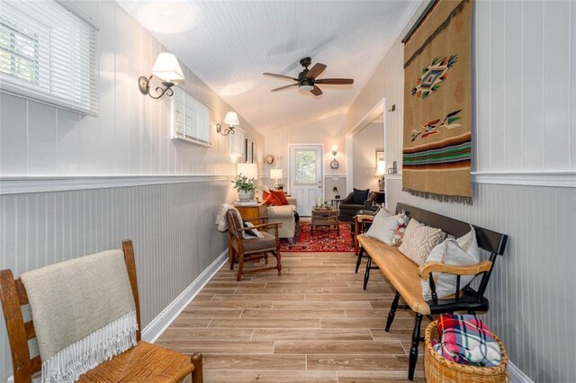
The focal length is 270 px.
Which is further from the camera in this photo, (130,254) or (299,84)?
(299,84)

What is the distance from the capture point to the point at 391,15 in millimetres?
2951

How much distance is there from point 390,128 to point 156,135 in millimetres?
2879

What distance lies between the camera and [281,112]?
6.09 metres

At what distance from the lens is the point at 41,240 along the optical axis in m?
1.26

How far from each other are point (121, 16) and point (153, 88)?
515 millimetres

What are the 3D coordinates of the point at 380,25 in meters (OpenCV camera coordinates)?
(1.07, -1.93, 3.12)

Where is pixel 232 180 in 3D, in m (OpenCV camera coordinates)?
(-0.93, -0.19, 4.51)

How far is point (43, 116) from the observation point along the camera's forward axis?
1.27 meters

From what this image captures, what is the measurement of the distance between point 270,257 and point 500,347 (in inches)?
122

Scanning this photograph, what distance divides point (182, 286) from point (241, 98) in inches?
116

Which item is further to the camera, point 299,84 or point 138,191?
point 299,84

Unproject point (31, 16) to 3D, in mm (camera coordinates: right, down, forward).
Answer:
(-1146, -781, 1198)

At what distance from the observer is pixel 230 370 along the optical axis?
5.73 feet

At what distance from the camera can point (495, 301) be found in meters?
1.71

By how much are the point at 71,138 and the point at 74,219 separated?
437 mm

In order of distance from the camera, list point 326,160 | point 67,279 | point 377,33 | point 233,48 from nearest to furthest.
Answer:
point 67,279
point 233,48
point 377,33
point 326,160

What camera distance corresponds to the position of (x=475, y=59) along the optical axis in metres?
1.83

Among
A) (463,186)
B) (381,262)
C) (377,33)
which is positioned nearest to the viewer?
(463,186)

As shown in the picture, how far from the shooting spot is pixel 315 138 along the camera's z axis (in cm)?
816

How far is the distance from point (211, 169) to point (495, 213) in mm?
2987

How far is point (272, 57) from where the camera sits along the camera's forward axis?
3141 millimetres

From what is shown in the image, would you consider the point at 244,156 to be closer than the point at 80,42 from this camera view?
No
